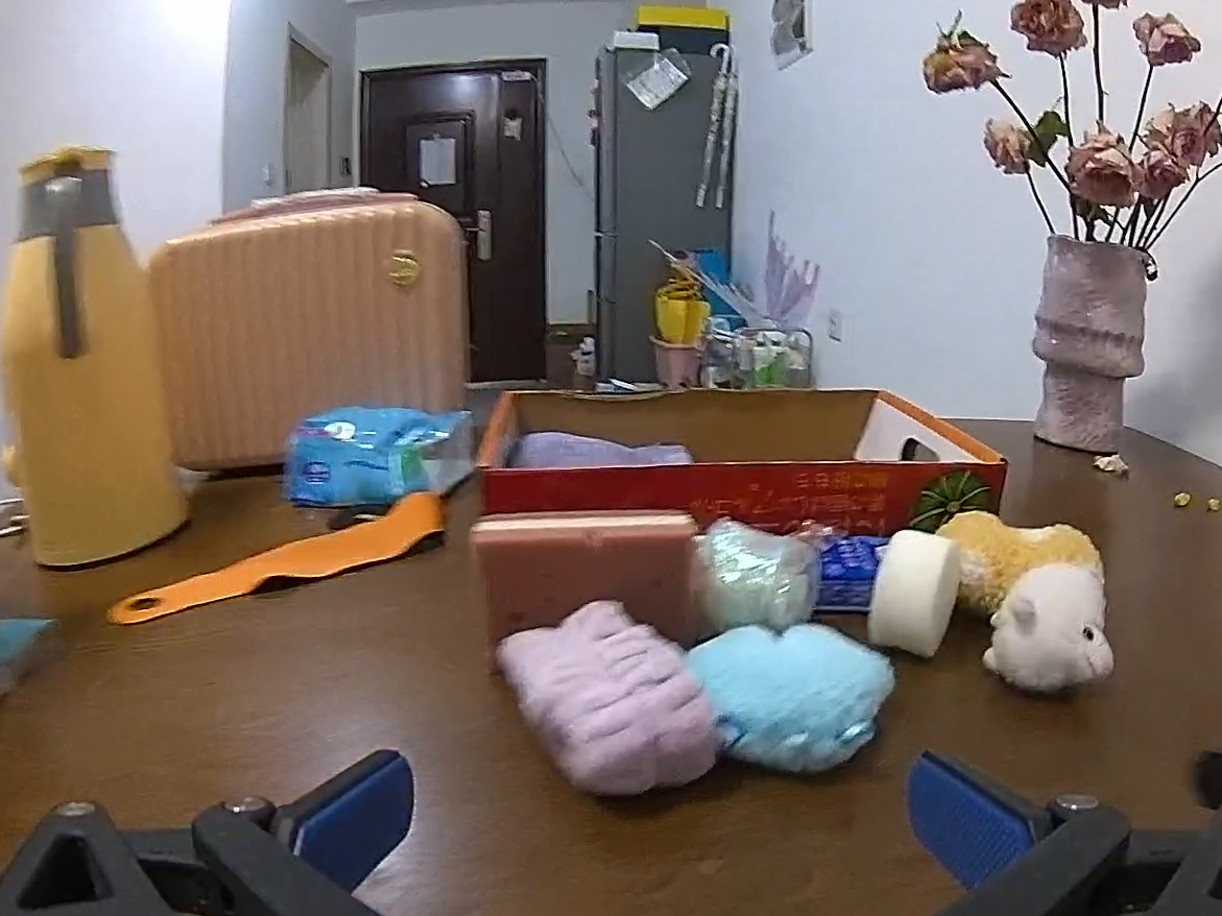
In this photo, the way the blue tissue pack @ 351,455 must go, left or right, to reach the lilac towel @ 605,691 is right.
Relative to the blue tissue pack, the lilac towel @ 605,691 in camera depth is closer.
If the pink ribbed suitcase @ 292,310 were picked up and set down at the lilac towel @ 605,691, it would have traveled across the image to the right.
